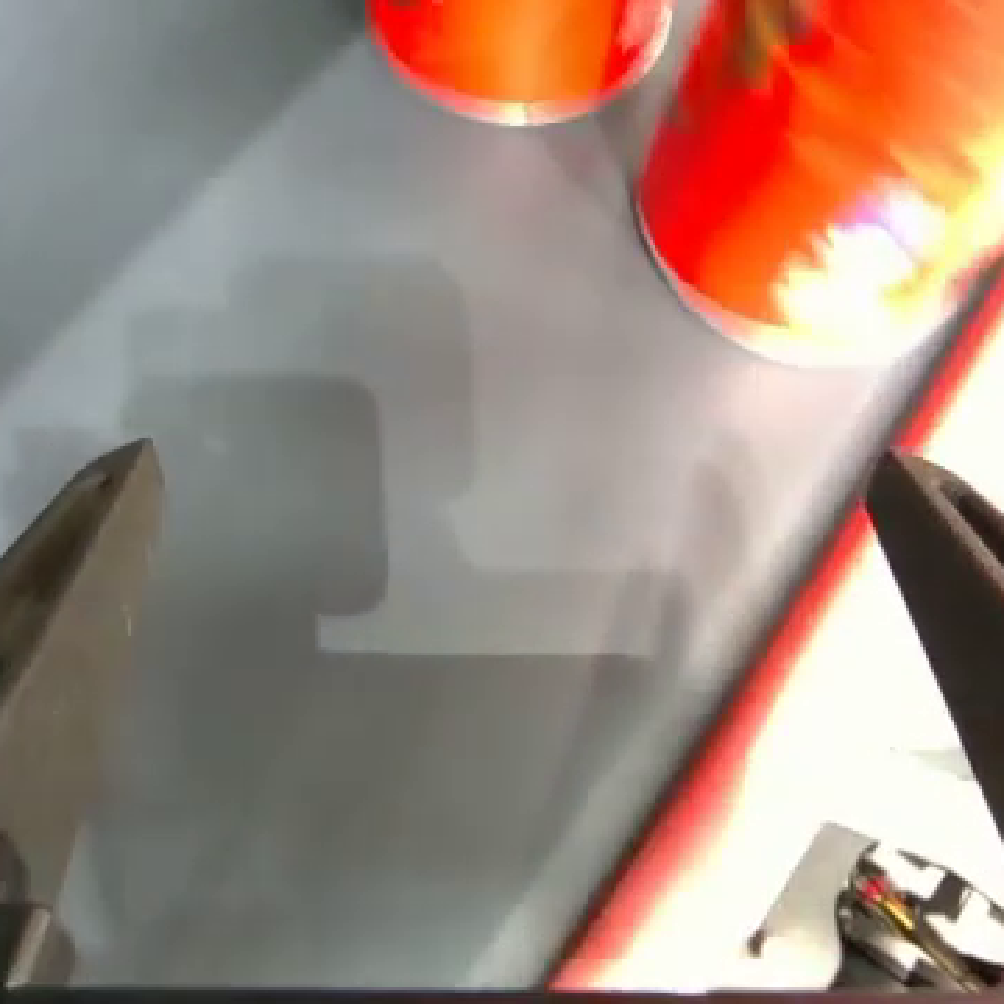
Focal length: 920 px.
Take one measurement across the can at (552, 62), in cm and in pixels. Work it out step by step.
Actual span ~ 5.7 cm
Endpoints: (391, 62), (653, 62)
Span in pixels = 653 - 391 = 262 px
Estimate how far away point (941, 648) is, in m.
0.11
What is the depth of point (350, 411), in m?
0.17
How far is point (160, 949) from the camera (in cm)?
14.8
